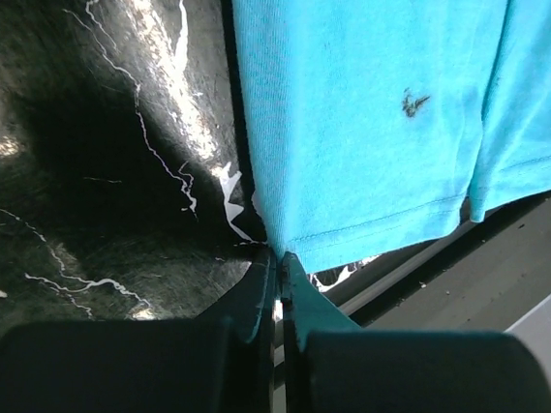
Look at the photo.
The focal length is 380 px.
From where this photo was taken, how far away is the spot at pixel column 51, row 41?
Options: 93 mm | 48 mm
93 mm
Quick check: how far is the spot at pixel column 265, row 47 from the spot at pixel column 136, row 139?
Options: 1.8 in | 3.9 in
1.8 in
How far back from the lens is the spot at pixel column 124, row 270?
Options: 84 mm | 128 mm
128 mm
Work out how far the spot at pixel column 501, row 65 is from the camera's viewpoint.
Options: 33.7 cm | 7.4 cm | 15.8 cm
15.8 cm
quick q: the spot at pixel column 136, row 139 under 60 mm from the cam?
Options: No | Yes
No
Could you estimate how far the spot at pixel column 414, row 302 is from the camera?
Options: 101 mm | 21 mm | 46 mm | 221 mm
221 mm
